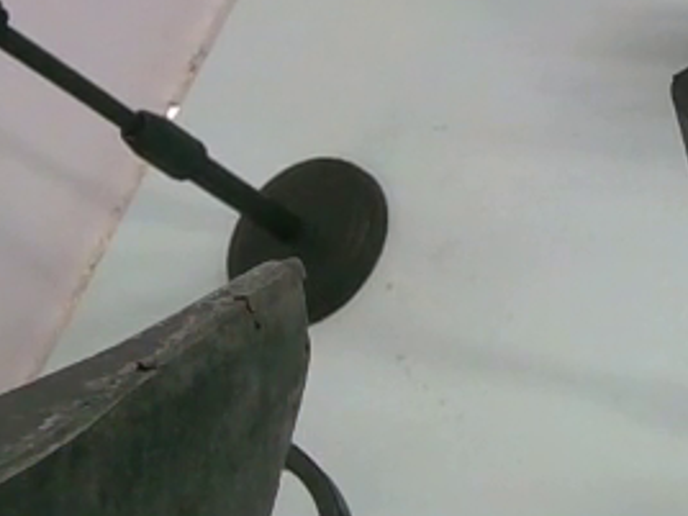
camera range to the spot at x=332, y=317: 68.0 cm
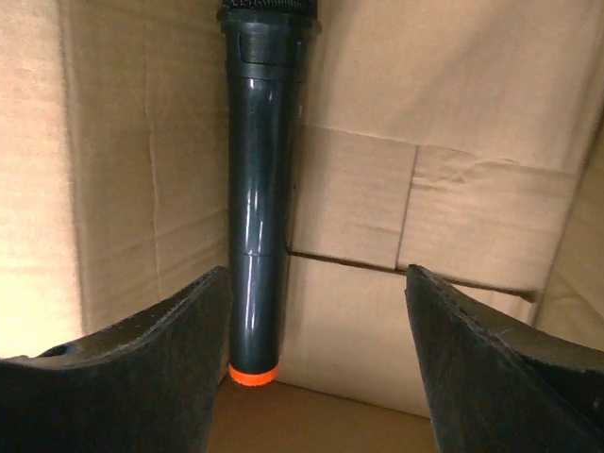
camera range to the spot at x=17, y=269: 15.6 cm
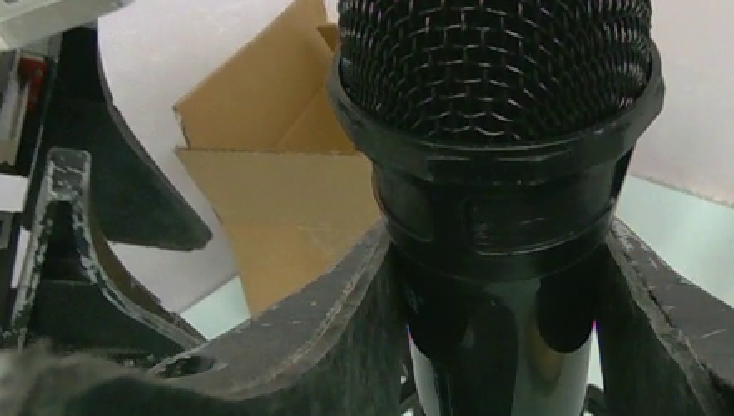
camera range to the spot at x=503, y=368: 11.8 cm
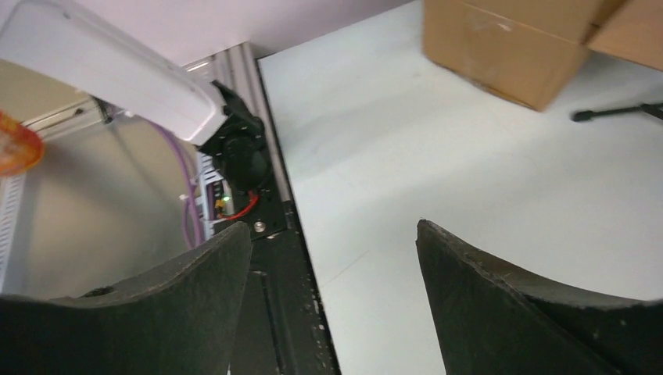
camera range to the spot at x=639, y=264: 35.2 cm
